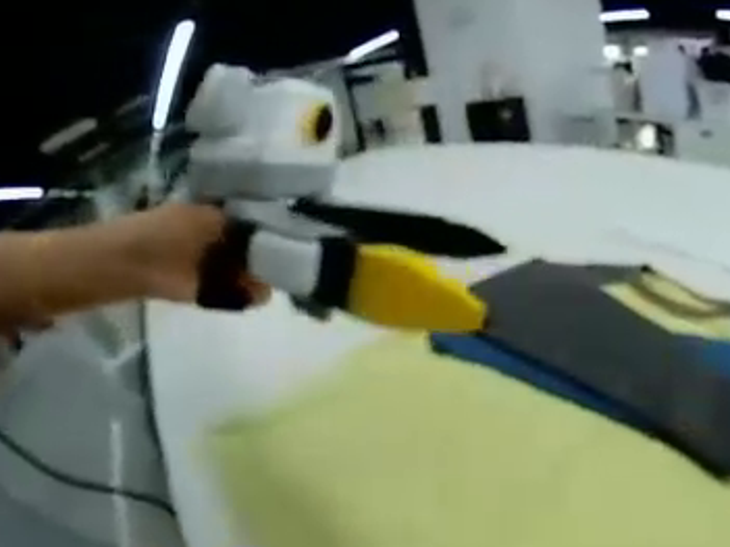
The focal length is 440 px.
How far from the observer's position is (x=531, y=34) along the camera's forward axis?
2482mm

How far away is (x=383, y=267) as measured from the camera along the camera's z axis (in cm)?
16.8

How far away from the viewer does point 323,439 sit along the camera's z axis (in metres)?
0.301

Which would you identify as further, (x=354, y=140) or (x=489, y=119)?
(x=354, y=140)

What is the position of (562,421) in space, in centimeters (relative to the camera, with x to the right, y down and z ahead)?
(12.6, 9.2, 24.6)

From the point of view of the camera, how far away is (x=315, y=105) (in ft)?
0.716

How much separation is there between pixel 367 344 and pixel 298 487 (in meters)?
0.170

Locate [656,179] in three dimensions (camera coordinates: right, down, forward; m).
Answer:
(0.568, -0.228, 0.738)

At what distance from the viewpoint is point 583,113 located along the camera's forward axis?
8.099 ft

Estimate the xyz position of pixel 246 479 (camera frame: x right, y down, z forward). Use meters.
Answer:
(-0.092, 0.143, 0.284)

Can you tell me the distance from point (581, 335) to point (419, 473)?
0.577ft

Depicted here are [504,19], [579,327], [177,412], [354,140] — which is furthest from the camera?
[354,140]

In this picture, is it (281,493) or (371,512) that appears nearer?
(371,512)

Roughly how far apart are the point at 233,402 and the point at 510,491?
270 mm

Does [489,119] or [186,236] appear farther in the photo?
[489,119]

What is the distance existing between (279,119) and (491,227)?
1.551ft

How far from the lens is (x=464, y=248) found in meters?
0.238

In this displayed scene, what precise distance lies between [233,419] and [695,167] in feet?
3.520

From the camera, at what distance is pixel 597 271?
0.417 meters

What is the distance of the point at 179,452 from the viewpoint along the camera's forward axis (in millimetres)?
340

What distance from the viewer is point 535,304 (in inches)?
14.88

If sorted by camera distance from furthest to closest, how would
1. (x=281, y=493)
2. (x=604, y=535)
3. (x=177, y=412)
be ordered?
(x=177, y=412) → (x=281, y=493) → (x=604, y=535)

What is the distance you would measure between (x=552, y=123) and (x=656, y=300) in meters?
2.745
